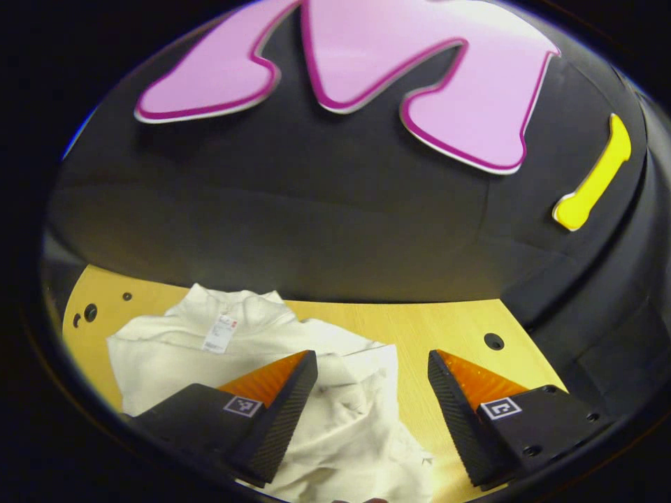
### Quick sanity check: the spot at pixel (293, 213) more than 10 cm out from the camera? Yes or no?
yes

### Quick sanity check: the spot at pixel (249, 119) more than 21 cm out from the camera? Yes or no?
no

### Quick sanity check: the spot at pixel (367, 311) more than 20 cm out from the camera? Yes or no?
yes

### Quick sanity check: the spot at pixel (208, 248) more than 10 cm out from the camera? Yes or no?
yes

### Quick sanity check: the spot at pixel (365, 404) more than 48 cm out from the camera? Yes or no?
no

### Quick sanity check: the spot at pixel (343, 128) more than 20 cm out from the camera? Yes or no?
no

